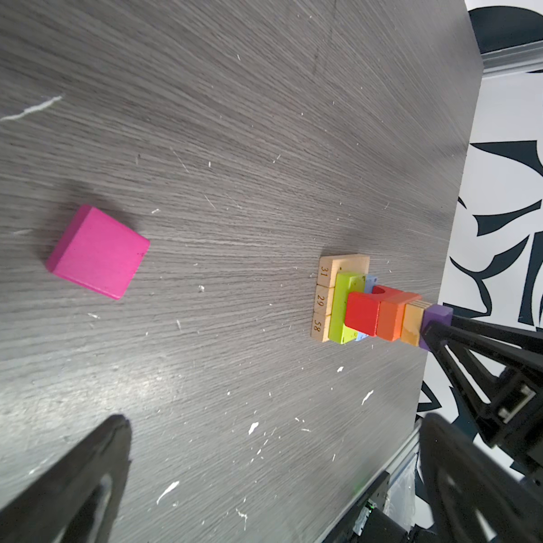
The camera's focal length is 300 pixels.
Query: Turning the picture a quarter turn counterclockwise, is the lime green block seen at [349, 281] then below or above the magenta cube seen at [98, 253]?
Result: above
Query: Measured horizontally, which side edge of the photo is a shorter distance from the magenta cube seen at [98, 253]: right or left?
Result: left
